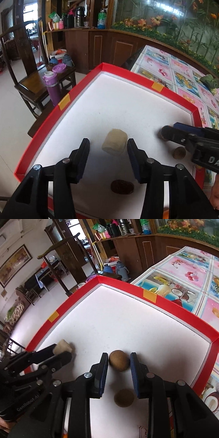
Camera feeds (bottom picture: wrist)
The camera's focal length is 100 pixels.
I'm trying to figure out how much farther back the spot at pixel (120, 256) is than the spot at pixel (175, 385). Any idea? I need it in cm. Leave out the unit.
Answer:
127.4
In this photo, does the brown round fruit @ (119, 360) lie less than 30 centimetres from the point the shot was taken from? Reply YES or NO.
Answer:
YES
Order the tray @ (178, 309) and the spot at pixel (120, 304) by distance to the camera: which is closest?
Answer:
tray @ (178, 309)
